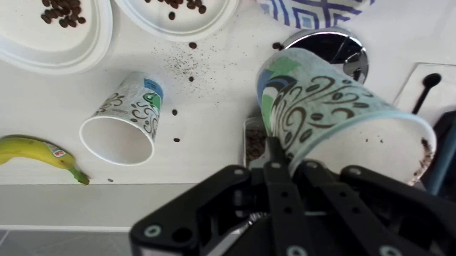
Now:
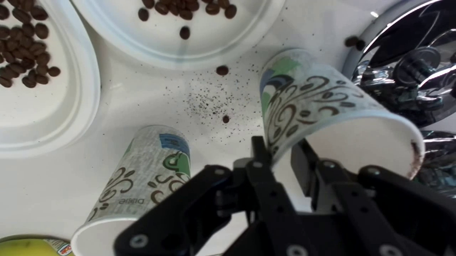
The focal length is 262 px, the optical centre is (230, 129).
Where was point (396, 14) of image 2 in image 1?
[302, 35]
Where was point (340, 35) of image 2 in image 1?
[270, 40]
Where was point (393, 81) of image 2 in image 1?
hidden
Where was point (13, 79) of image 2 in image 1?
[52, 19]
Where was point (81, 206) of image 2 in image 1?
[77, 121]
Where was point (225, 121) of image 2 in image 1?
[190, 80]
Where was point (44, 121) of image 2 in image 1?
[67, 52]
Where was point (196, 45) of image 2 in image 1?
[177, 25]
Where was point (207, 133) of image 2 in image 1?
[177, 86]
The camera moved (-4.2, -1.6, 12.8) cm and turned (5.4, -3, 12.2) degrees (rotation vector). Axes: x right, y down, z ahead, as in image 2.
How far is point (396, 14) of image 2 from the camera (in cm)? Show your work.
In image 1: (302, 35)
Lens distortion: small
With the camera's turn undone = (302, 35) rotated by (-5.4, 3, -12.2) degrees = (296, 47)
Parallax in x = 296 - 396 = -100 px
Pixels from centre = 296 - 230 = 66 px
Depth = (focal length · move right - pixels from centre · move ahead) / parallax = (262 · (-4.2) - 66 · 12.8) / (-100) = (-1100.4 - 844.8) / (-100) = -1945.2 / (-100) = 19.5 cm
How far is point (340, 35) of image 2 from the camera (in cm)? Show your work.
In image 1: (270, 40)
Lens distortion: small
With the camera's turn undone = (270, 40) rotated by (-5.4, 3, -12.2) degrees = (266, 58)
Parallax in x = 266 - 340 = -74 px
Pixels from centre = 266 - 230 = 36 px
Depth = (focal length · move right - pixels from centre · move ahead) / parallax = (262 · (-4.2) - 36 · 12.8) / (-74) = (-1100.4 - 460.8) / (-74) = -1561.2 / (-74) = 21.1 cm
